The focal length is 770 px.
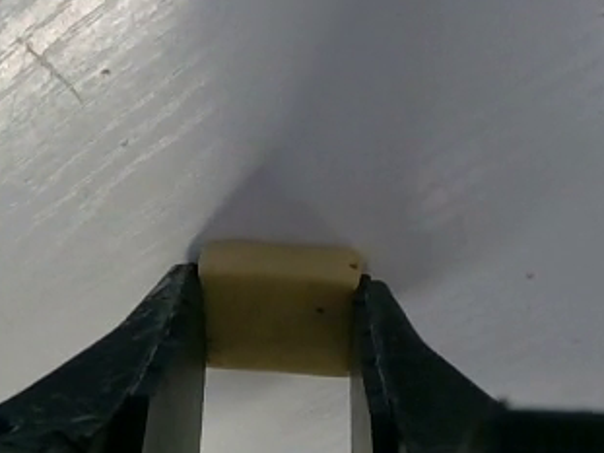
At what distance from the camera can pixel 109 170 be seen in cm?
14.1

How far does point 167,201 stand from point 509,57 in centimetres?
6.7

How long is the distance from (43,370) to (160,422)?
81 millimetres

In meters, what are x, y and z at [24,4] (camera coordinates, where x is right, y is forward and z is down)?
(-0.047, 0.128, -0.037)

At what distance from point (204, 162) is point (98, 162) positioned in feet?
0.064

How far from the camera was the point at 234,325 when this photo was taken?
14.4 centimetres

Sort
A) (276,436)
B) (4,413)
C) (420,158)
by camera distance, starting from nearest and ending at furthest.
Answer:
(4,413)
(420,158)
(276,436)

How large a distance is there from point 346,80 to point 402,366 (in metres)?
0.057

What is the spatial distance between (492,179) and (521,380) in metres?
0.047

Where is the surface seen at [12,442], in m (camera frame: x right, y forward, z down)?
(-0.025, 0.067, 0.019)

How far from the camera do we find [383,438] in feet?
0.240

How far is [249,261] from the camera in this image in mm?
142

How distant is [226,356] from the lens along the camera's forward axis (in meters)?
0.147

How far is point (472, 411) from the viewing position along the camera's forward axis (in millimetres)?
82

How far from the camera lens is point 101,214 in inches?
5.72

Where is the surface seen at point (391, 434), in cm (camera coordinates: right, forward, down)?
(0.9, 7.4, 2.0)

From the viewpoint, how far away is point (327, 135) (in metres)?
0.138

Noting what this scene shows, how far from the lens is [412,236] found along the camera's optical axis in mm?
146

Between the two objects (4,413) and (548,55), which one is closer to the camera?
(4,413)

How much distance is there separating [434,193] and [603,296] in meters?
0.042

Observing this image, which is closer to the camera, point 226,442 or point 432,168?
point 432,168

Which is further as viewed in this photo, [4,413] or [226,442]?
[226,442]

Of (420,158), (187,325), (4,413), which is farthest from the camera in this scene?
(420,158)
